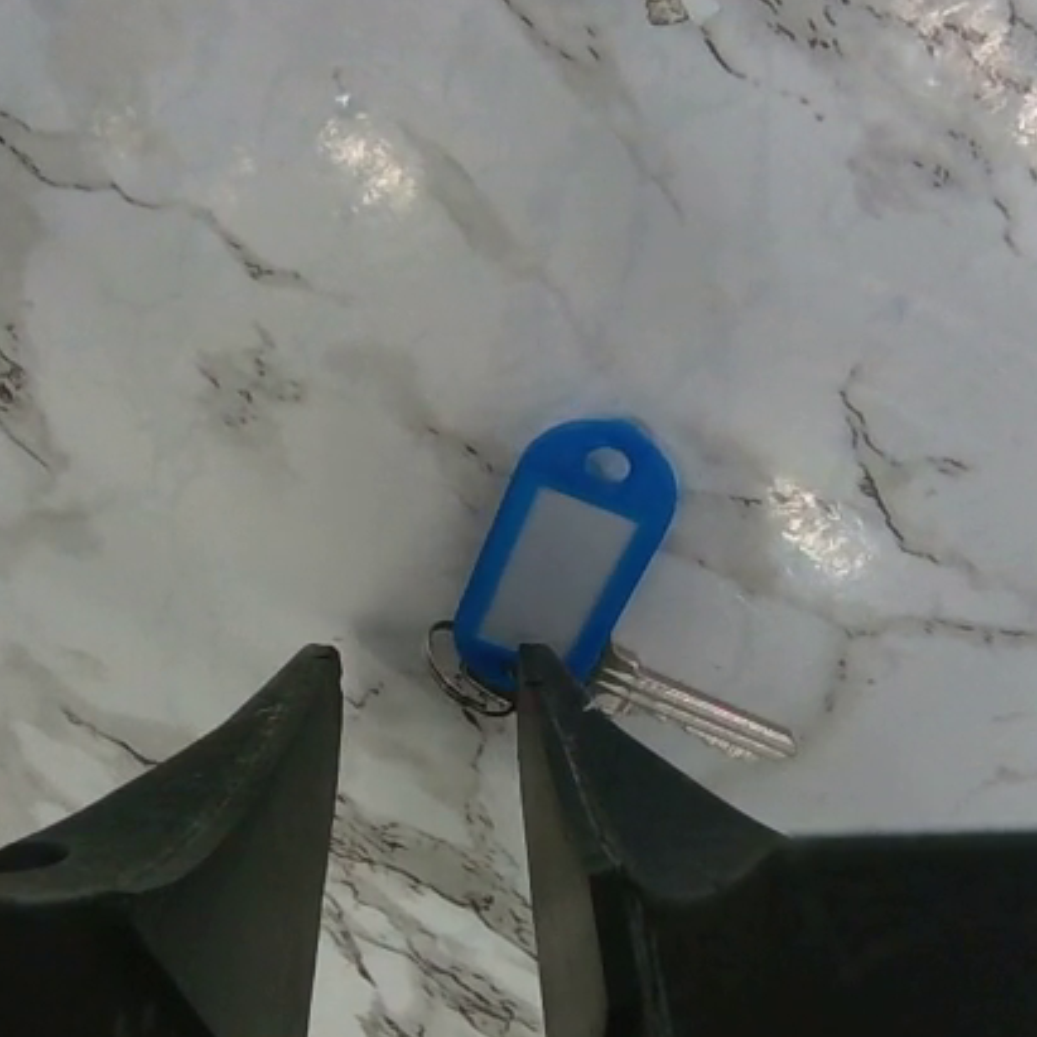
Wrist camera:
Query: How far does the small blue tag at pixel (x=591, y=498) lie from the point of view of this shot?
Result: About 0.138 m from the camera.
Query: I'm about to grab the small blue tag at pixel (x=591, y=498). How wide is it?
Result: Best guess: 0.022 m.
